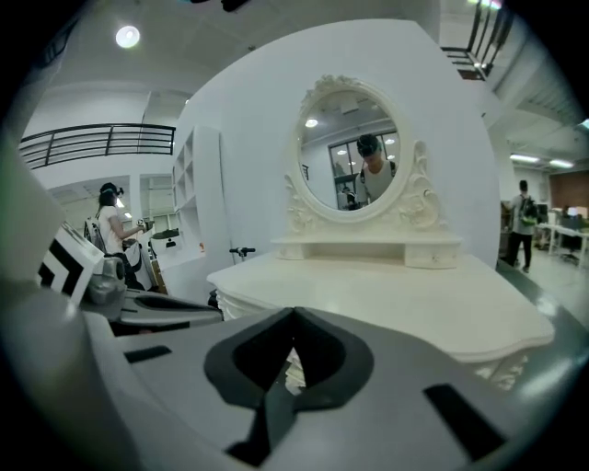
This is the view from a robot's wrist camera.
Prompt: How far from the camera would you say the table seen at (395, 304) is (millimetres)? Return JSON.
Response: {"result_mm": 229}

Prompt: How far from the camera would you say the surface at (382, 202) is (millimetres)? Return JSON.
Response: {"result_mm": 456}

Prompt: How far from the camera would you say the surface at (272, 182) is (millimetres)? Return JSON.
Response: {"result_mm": 747}

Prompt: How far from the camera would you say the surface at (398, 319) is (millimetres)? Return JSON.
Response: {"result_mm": 188}

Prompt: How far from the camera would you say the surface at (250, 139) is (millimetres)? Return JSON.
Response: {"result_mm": 793}

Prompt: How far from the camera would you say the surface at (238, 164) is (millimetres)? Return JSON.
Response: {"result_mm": 900}

